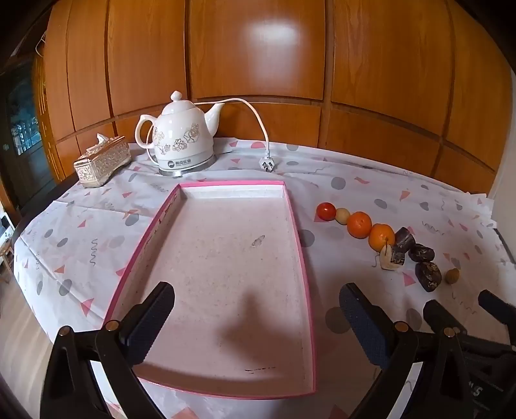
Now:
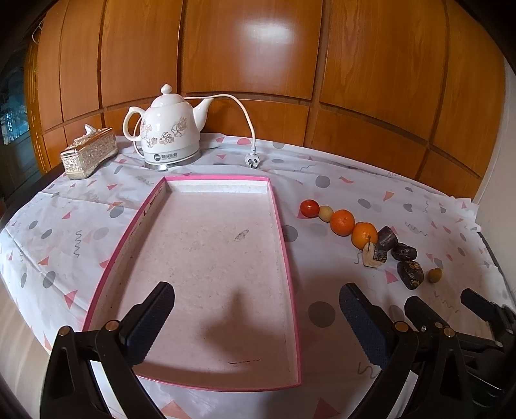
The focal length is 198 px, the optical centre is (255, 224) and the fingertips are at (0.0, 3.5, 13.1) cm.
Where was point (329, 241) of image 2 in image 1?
[346, 245]
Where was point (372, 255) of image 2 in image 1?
[389, 257]
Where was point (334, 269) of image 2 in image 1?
[351, 273]
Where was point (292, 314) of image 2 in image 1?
[308, 321]
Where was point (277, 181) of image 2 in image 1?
[292, 184]
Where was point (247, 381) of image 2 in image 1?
[262, 388]
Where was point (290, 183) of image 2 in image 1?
[305, 186]
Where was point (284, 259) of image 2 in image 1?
[300, 264]
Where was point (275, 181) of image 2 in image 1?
[290, 184]
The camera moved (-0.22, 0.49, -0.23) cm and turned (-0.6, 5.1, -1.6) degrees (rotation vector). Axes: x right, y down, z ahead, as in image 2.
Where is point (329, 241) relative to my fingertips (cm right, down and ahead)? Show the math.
In image 1: (346, 245)
Lens distortion: small
Without the rotation = (346, 245) rotated by (0.6, -5.1, 1.6) degrees = (325, 244)
Parallax in x = 325 - 329 = -4 px, too small to triangulate
Depth ≈ 26.9 cm
Right of the camera ≈ 10.4 cm
Down from the camera ≈ 2.5 cm
Offset = (right, down, depth) - fingertips = (10.4, 2.5, 26.9) - (0.0, 3.5, 13.1) = (10.4, -1.0, 13.8) cm
Would the fingertips close on that exact spot? no
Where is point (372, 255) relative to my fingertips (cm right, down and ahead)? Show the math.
In image 1: (389, 257)
Lens distortion: too large to triangulate
Depth ≈ 22.3 cm
Right of the camera ≈ 15.1 cm
Down from the camera ≈ 4.0 cm
Offset = (right, down, depth) - fingertips = (15.1, 4.0, 22.3) - (0.0, 3.5, 13.1) = (15.1, 0.5, 9.2) cm
Would the fingertips close on that exact spot? no
